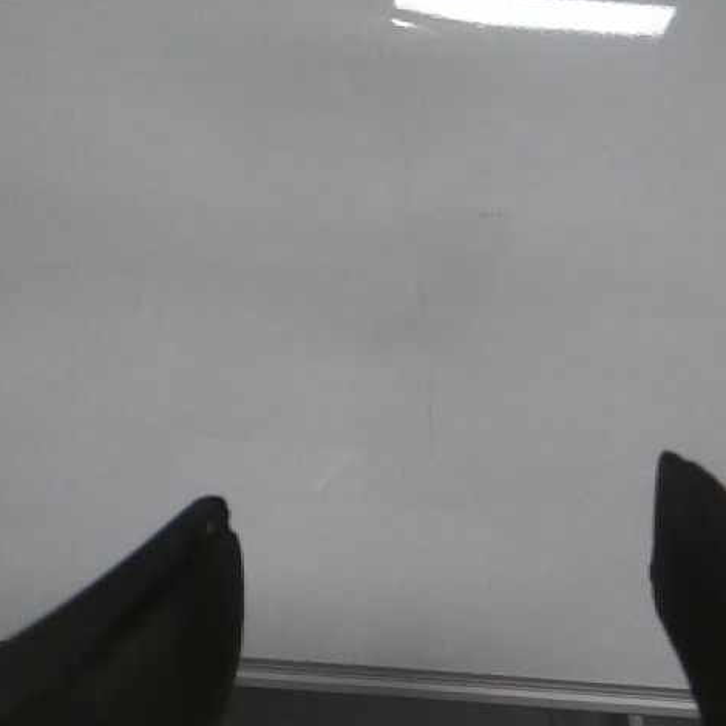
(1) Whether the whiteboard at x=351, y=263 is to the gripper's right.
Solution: no
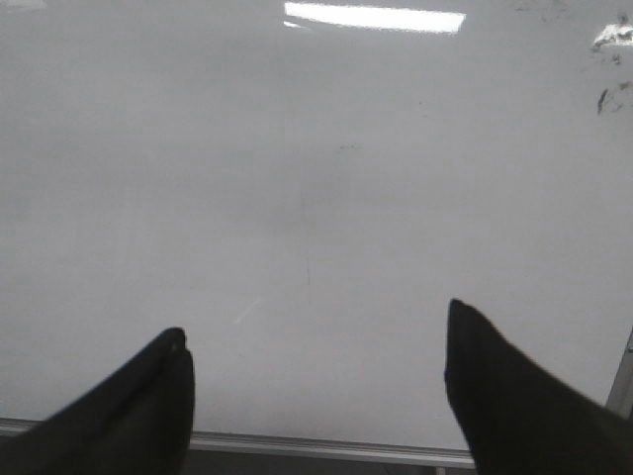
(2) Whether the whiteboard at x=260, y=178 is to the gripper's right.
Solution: no
